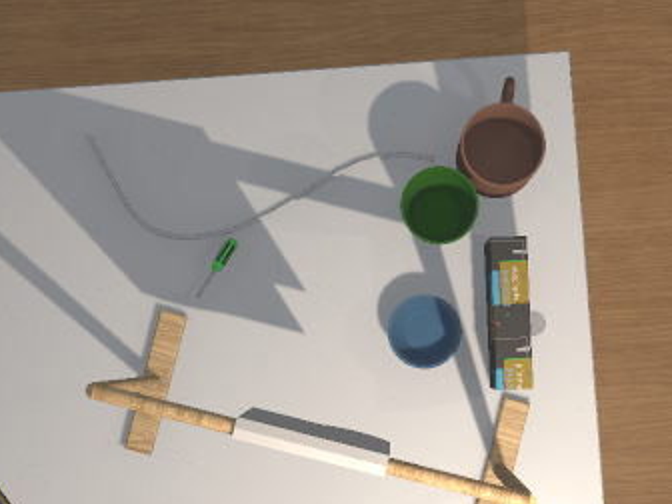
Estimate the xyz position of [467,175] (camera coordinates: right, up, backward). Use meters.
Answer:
(0.142, 0.083, -1.431)

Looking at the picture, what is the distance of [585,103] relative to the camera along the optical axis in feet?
7.165

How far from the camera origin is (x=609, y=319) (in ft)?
7.076

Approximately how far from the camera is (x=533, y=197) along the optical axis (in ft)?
4.885

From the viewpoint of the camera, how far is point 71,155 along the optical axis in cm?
151.4

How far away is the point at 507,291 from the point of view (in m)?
1.391

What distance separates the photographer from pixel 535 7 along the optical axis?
2199 mm

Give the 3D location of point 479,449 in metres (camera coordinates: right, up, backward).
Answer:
(0.160, -0.220, -1.471)

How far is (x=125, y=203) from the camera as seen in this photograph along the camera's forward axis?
4.926 ft

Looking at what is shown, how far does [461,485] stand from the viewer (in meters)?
1.149
